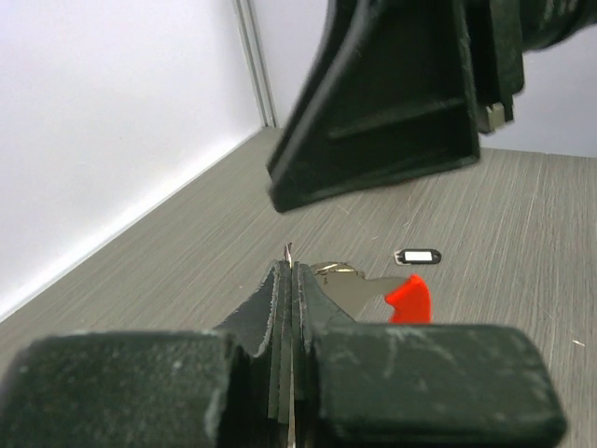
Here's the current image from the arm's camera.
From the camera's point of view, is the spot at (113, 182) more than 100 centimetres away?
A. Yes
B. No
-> B.
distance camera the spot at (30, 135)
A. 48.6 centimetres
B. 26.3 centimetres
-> A.
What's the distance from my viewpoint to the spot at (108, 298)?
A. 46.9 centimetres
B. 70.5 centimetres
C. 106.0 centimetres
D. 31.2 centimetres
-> A.
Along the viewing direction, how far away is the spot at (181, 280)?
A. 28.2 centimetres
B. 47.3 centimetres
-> B.
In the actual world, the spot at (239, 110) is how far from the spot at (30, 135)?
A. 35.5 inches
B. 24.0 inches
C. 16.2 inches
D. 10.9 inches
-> C.
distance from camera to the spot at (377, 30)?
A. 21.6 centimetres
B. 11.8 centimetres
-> B.
